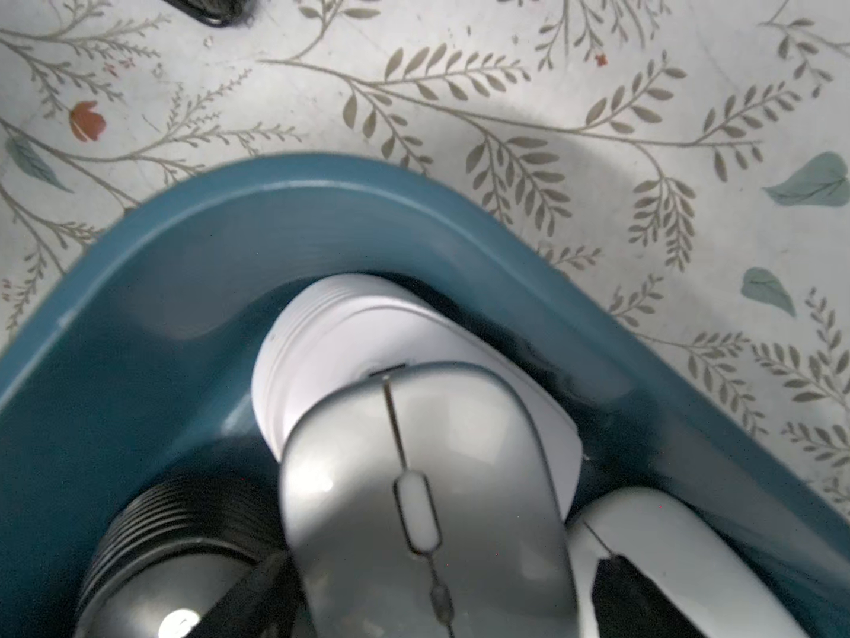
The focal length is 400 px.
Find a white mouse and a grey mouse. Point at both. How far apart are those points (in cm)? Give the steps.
White mouse: pixel (647, 527), depth ≈ 11.9 cm
Grey mouse: pixel (426, 535), depth ≈ 9.0 cm
Offset in the image plane ≈ 6.5 cm
Depth offset = 11.9 - 9.0 = 2.9 cm
Straight-line distance = √(offset in the image plane² + depth offset²) = √(6.5² + 2.9²) = 7.1 cm
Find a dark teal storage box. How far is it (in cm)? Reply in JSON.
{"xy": [118, 386], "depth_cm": 8.0}
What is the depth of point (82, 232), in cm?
12.6
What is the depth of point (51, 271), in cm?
12.6
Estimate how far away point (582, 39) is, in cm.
13.4
